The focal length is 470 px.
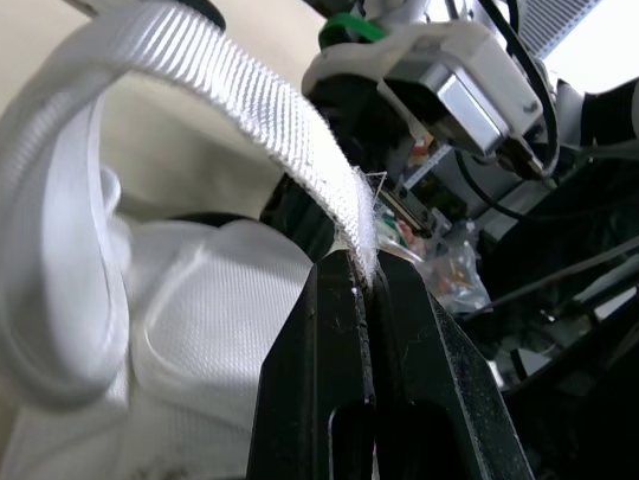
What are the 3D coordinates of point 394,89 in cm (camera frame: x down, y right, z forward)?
(-6.0, 3.0, 18.3)

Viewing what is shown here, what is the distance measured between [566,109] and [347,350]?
352mm

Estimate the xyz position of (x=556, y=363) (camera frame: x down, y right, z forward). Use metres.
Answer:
(0.133, 0.257, 0.505)

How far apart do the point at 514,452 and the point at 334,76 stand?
178mm

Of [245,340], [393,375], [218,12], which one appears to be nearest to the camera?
[393,375]

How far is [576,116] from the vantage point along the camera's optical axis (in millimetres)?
351

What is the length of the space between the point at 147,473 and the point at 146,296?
0.126 feet

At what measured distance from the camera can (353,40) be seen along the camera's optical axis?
0.210 metres

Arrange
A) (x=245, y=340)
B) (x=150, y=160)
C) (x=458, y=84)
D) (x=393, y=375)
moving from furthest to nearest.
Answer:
(x=150, y=160) > (x=458, y=84) > (x=245, y=340) > (x=393, y=375)

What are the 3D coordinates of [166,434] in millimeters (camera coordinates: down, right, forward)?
(39, -30, 92)

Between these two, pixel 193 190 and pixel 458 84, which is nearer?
pixel 458 84

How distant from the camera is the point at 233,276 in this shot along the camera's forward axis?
0.128 m

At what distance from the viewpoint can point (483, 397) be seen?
0.200 ft

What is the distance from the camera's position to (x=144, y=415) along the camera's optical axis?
9.4 centimetres

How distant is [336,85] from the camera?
0.204m

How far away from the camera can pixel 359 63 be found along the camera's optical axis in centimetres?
19.3

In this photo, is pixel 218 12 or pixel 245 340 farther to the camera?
pixel 218 12

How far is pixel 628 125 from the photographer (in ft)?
1.089

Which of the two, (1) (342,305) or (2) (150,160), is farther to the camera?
(2) (150,160)

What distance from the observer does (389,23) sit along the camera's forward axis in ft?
0.680

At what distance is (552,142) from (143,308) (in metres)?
0.185

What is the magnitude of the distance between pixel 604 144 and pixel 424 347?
361 millimetres

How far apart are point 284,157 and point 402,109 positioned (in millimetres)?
143
